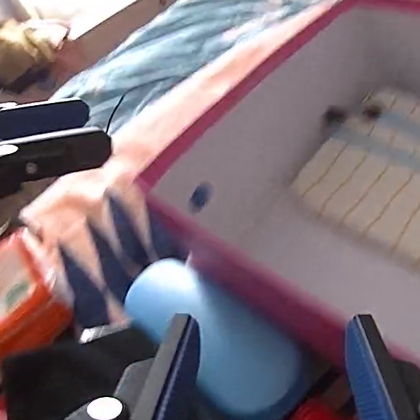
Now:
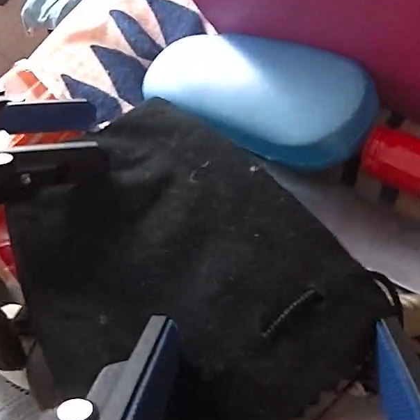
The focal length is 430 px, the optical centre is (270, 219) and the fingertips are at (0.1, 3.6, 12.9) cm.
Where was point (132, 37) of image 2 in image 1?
[121, 234]
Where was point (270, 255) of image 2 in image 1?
out of view
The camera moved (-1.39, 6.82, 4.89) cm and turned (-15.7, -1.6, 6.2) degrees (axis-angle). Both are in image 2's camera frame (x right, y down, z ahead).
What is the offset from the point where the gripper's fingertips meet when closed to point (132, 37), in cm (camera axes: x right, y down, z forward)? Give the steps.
In image 1: (121, 234)
Lens distortion: too large to triangulate
Estimated depth ≈ 29.9 cm
Right of the camera ≈ -10.7 cm
Down from the camera ≈ -14.1 cm
From the fingertips = (right, down, depth) − fingertips = (-10.7, -14.1, 29.9) − (0.1, 3.6, 12.9) = (-10.8, -17.7, 17.0) cm
Between the fingers? no
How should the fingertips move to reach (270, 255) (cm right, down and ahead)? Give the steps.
In image 1: out of view, so can't triangulate
Estimated depth ≈ 13.6 cm
Right of the camera = (x − centre x) × depth ÷ focal length = (270 − 270) × 13.6 ÷ 430 = 0.0 cm
Down from the camera = (y − centre y) × depth ÷ focal length = (255 − 219) × 13.6 ÷ 430 = 1.1 cm
From the fingertips = (right, down, depth) − fingertips = (0.0, 1.1, 13.6) − (0.1, 3.6, 12.9) = (-0.1, -2.5, 0.7) cm
Between the fingers? no
